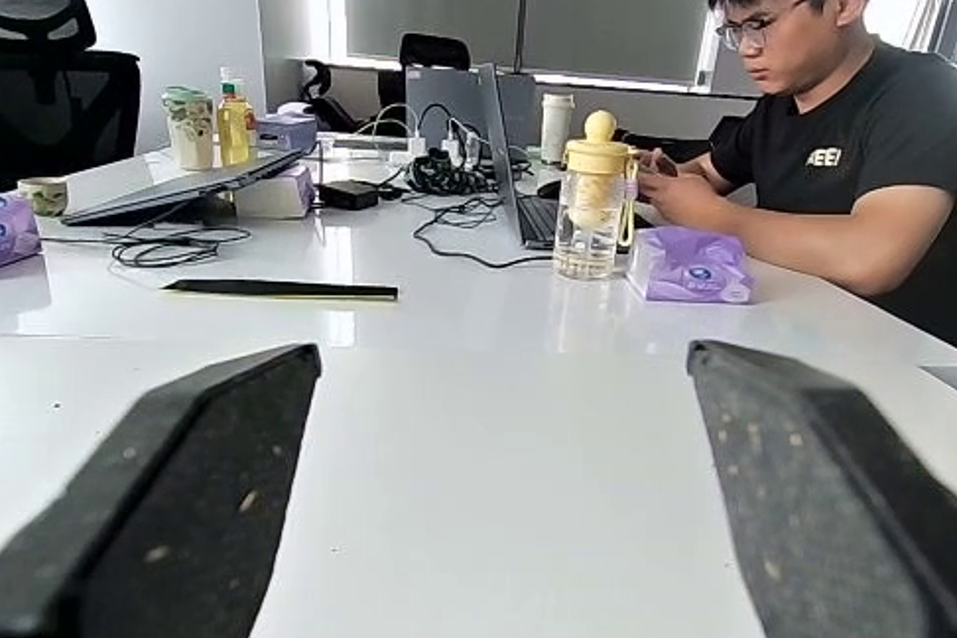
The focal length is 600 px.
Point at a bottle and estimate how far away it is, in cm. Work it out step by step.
Pixel: (599, 186)
Edge pixels: (589, 277), (605, 113)
Apparent size = sqrt((605 - 589)**2 + (277 - 113)**2) = 165 px
Actual size ~ 18.6 cm
Distance = focal length * actual size / apparent size = 600 * 18.6 / 165 = 67.6 cm
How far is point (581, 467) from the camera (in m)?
0.362
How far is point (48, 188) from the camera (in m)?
0.749
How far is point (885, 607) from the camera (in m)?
0.055
